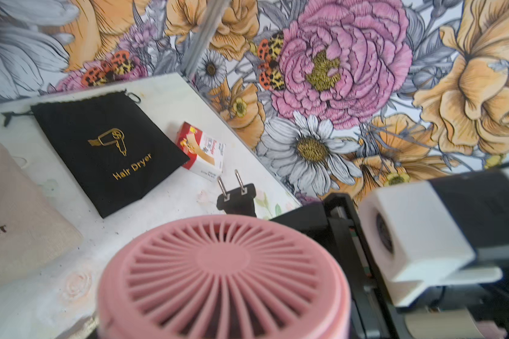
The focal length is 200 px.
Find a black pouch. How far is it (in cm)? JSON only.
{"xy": [116, 152], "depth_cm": 44.2}
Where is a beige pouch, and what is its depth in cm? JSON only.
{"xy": [3, 230], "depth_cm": 24.6}
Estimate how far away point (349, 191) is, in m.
0.711
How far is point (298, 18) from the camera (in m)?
0.571
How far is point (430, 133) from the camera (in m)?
0.537
